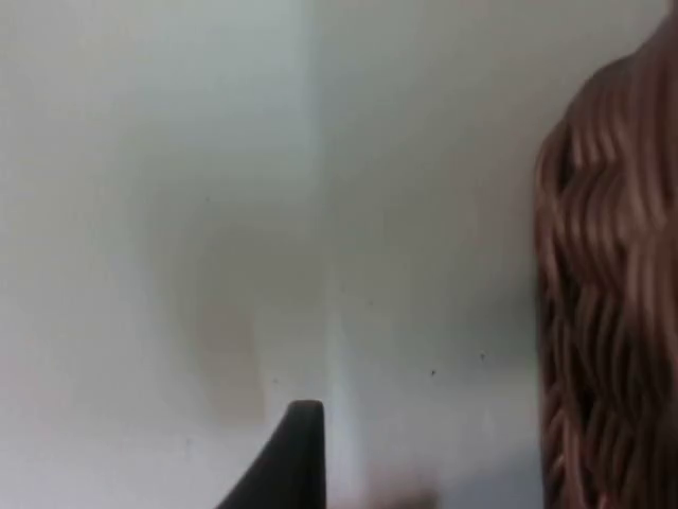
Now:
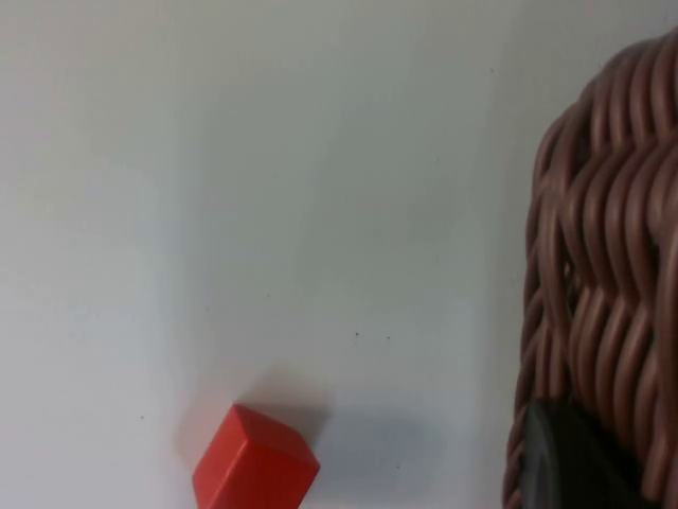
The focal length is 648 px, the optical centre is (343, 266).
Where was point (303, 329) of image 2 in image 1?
[357, 407]
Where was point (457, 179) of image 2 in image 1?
[508, 77]
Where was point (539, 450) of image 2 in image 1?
on the gripper
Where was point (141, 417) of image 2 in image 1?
out of view
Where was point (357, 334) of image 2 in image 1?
[442, 377]
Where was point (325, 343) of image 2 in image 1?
[399, 411]
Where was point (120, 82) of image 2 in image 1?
out of view
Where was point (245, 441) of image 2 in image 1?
out of view
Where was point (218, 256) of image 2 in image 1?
[178, 365]
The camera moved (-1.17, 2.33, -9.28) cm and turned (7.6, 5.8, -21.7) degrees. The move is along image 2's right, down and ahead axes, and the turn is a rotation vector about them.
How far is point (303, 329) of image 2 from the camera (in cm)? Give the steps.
Match in image 1: (357, 407)
Lens distortion: small
Corrected for the turn = (357, 407) rotated by (-7.6, -5.8, 21.7) degrees = (220, 482)
Shift in y = 482 − 329 = 153 px
Pixels from centre = 482 − 266 = 216 px
Depth = (focal length × move down − pixels from centre × move ahead) / shift = (648 × 2.33 − 216 × (-9.28)) / 153 = (1509.84 − (-2004.48)) / 153 = 3514.32 / 153 = 23.0 cm
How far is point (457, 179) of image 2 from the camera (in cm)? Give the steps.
Match in image 1: (508, 77)
Lens distortion: small
Corrected for the turn = (508, 77) rotated by (-7.6, -5.8, 21.7) degrees = (478, 227)
Shift in y = 227 − 179 = 48 px
Pixels from centre = 227 − 266 = -39 px
Depth = (focal length × move down − pixels from centre × move ahead) / shift = (648 × 2.33 − (-39) × (-9.28)) / 48 = (1509.84 − 361.92) / 48 = 1147.92 / 48 = 23.9 cm
